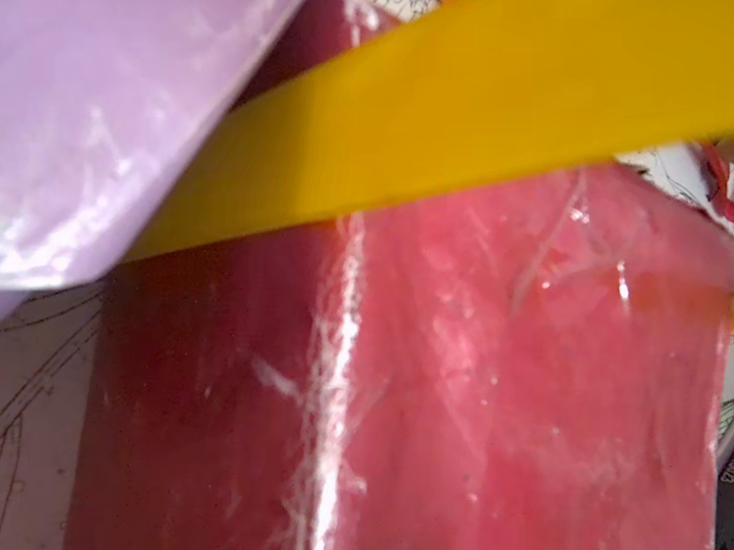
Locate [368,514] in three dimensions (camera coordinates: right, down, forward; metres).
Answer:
(0.000, 0.029, 0.080)

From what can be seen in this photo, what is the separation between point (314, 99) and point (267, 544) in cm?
5.1

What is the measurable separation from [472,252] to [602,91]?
50 mm

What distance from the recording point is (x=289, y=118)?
74mm

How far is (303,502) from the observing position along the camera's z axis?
0.246ft

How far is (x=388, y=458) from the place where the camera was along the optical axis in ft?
0.273

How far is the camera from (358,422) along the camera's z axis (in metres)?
0.080

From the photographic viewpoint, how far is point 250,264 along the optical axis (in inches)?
3.48

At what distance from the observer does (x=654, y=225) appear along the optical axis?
0.463 ft

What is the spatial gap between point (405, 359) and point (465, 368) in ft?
0.044

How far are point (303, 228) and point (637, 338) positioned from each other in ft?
0.270

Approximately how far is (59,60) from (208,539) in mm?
62

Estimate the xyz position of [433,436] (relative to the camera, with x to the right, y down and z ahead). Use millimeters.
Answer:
(9, 22, 90)

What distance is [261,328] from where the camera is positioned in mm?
85

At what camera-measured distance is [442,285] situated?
93mm

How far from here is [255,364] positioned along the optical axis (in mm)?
84

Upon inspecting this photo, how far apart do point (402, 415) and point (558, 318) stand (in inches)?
1.65

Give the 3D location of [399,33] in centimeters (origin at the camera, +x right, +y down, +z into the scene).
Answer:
(0.2, -2.2, 6.2)
